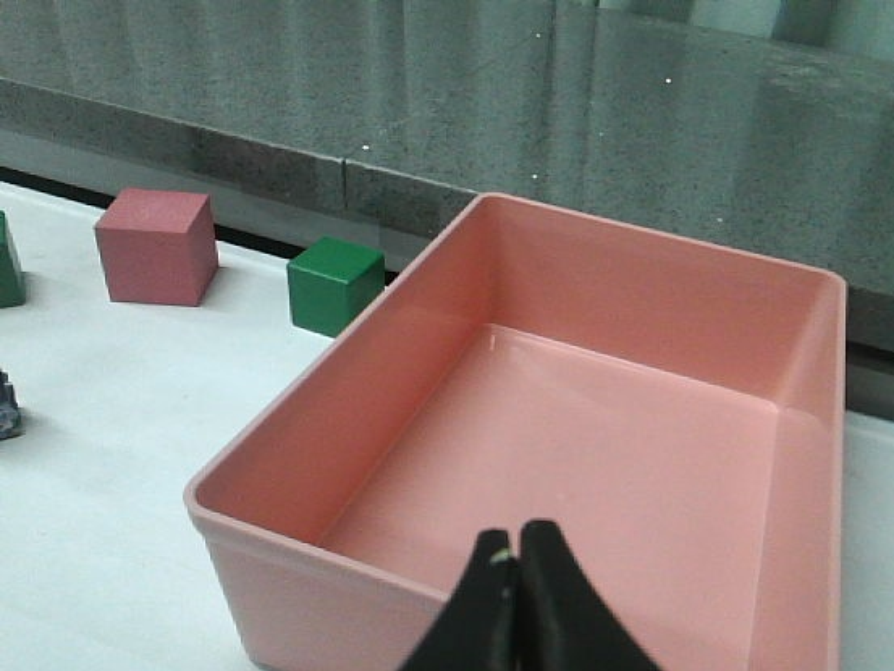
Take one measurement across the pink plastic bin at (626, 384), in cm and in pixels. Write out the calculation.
Actual size ≈ 24.6 cm
Opposite edges: (254, 420), (840, 507)
Size in pixels = √((840 - 254)² + (507 - 420)²) = 592 px
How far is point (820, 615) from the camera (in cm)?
29.6
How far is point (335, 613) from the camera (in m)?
0.303
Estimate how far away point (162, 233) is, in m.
0.540
